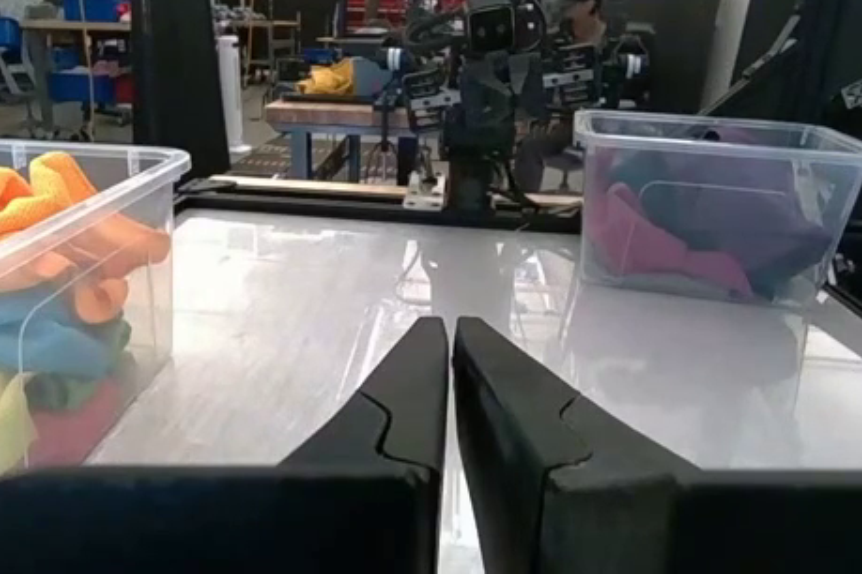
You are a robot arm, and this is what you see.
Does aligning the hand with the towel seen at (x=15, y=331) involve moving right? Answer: no
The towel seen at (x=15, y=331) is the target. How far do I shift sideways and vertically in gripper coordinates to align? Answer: Shift 193 mm left and 83 mm down.
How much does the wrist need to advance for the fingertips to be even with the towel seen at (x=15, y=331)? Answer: 159 mm from the fingertips.
